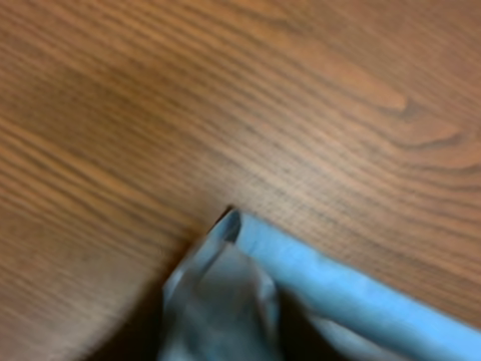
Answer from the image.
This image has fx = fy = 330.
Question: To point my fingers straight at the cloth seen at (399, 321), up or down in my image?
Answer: down

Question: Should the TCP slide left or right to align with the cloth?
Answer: right

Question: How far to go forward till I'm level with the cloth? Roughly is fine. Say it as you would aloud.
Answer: sixty-five millimetres

